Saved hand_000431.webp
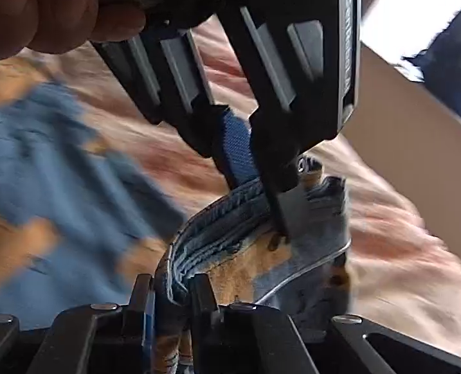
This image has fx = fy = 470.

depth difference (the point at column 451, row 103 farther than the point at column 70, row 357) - 1.561 m
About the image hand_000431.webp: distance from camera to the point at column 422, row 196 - 1.571 m
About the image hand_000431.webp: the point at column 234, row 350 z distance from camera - 0.097 m
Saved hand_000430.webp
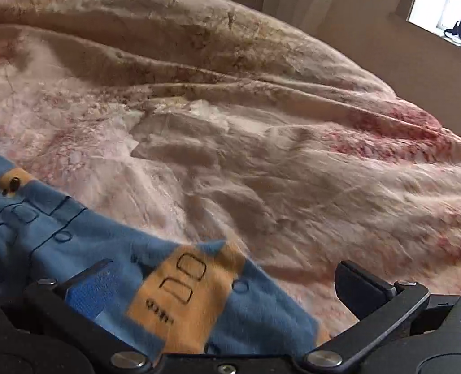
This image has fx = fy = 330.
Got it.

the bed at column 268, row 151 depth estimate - 0.252 m
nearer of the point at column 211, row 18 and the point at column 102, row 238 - The point at column 102, row 238
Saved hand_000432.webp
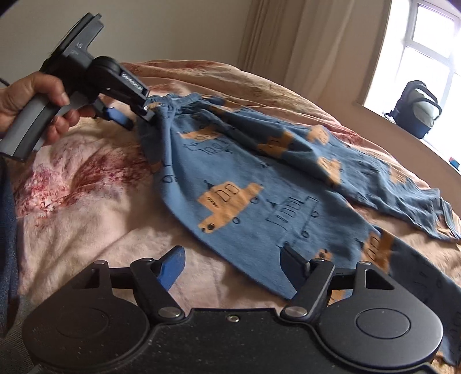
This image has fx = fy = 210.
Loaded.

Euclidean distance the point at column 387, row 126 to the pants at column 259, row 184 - 1.554 m
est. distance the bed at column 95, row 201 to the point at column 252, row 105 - 0.430 m
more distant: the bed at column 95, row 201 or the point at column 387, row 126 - The point at column 387, row 126
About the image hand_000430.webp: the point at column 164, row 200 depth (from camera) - 0.219 m
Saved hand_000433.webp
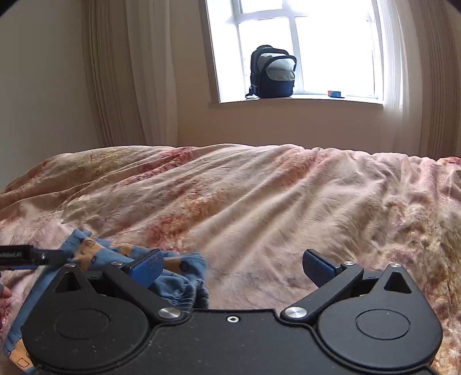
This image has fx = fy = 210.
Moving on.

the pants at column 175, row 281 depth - 0.161 m
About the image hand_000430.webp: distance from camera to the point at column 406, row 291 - 0.084 m
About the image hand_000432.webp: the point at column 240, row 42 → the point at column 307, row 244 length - 2.398 m
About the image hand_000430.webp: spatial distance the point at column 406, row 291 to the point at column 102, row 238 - 0.151 m
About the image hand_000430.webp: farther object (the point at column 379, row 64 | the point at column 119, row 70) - The point at column 379, row 64
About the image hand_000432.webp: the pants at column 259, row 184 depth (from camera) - 0.258 m
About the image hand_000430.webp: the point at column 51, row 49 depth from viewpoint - 0.349 m
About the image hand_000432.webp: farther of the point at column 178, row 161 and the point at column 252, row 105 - The point at column 252, row 105
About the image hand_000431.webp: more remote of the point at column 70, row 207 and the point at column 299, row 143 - The point at column 70, row 207
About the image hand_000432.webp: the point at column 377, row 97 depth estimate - 1.352 m
